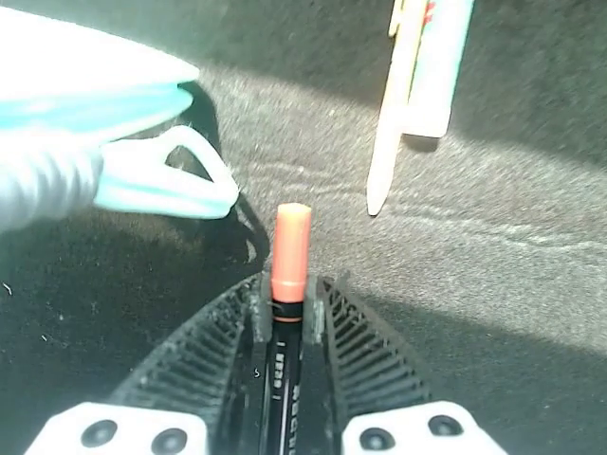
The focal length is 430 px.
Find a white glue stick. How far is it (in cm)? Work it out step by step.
Pixel: (441, 66)
Opposite edges: (417, 62), (458, 71)
Size in pixels = √((458 - 417)² + (71 - 62)²) = 42 px
Physical size ≈ 2.1 cm
Distance = focal length · physical size / size in pixels = 430 · 2.1 / 42 = 21.5 cm
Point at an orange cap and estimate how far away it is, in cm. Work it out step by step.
Pixel: (291, 248)
Opposite edges: (273, 251), (307, 253)
Size in pixels = √((307 - 273)² + (253 - 251)²) = 34 px
Physical size ≈ 1.1 cm
Distance = focal length · physical size / size in pixels = 430 · 1.1 / 34 = 13.9 cm
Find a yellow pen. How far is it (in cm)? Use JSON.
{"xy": [391, 124], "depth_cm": 22.3}
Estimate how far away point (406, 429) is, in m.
0.076
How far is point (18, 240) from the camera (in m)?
0.240
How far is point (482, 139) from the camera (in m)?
0.226
